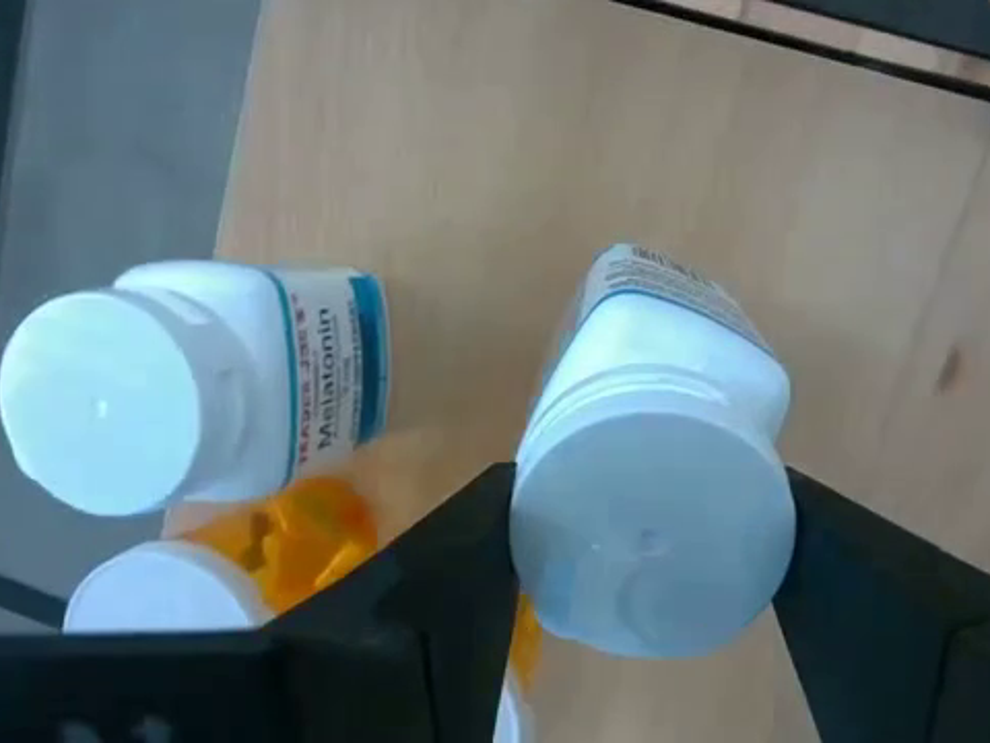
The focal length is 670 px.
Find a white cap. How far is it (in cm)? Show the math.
Pixel: (170, 587)
Edge pixels: (79, 586), (256, 586)
Size in the image = 256 − 79 = 177 px
Physical size ≈ 3.7 cm
Depth = focal length × physical size / size in the image = 670 × 3.7 / 177 = 14.0 cm
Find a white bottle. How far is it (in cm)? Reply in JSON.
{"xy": [192, 380], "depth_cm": 11.1}
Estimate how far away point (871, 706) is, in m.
0.07
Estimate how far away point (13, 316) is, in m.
1.29
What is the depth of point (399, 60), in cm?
18.0
